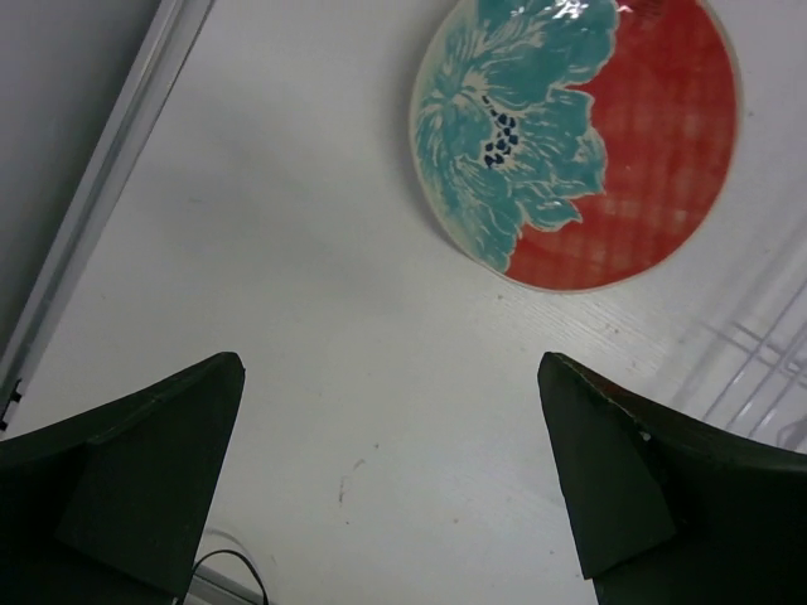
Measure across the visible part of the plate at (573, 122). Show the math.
Real size ≈ 21.3 cm
Edges: (412, 145), (734, 145)
Size in the image = 734 - 412 = 322 px
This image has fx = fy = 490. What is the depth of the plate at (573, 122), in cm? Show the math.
Depth = focal length · real size / size in the image = 490 · 21.3 / 322 = 32.4 cm
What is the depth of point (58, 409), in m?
0.388
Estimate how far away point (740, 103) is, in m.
0.321
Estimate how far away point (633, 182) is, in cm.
33.4
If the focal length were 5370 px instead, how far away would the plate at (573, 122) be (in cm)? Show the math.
Depth = focal length · real size / size in the image = 5370 · 21.3 / 322 = 355.2 cm
